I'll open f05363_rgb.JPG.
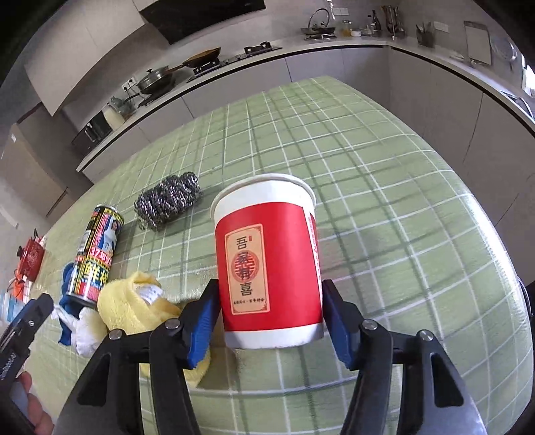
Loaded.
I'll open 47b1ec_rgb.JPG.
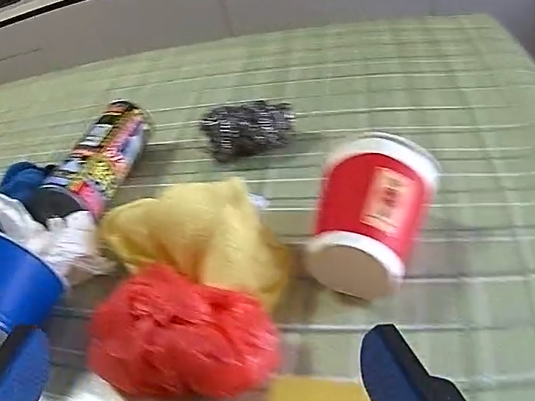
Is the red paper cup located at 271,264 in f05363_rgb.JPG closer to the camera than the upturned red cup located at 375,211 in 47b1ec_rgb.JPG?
Yes

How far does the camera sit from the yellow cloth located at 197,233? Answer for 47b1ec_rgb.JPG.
~28.0 cm

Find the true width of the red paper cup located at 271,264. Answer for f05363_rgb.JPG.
~5.2 cm

